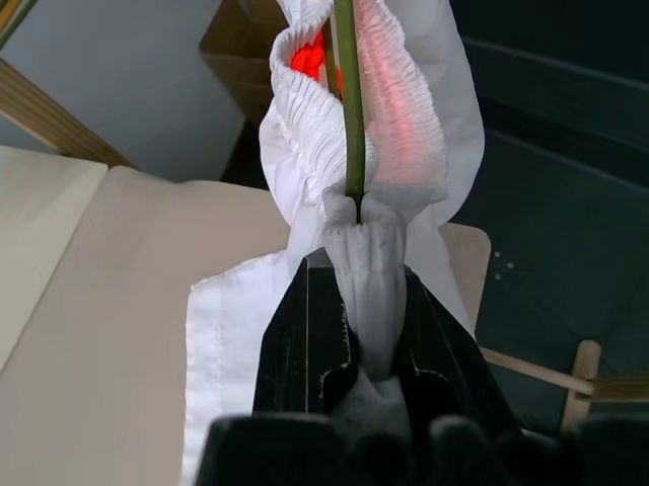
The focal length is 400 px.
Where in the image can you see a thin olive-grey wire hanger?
[348,101]

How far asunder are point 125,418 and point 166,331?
0.078m

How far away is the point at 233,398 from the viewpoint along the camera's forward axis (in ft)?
1.035

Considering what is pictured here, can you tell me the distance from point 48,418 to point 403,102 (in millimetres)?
412

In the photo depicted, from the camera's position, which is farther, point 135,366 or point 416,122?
point 135,366

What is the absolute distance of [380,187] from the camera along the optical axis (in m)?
0.102

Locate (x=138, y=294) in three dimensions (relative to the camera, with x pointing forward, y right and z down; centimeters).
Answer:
(38.4, -17.5, 5.0)

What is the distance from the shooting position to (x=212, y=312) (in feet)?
1.149

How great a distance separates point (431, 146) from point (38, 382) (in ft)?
1.401

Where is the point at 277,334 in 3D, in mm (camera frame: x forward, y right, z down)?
(67, -7, 15)

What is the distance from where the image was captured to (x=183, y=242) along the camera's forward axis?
0.395m

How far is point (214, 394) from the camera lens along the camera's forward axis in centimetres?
32.1

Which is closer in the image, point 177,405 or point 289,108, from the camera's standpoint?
point 289,108

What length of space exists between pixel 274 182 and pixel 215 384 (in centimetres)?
22.9

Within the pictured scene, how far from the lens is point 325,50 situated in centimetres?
13.2

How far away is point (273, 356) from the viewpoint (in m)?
0.064

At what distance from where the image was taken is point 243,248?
37.1 centimetres

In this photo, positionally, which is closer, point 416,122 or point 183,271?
point 416,122
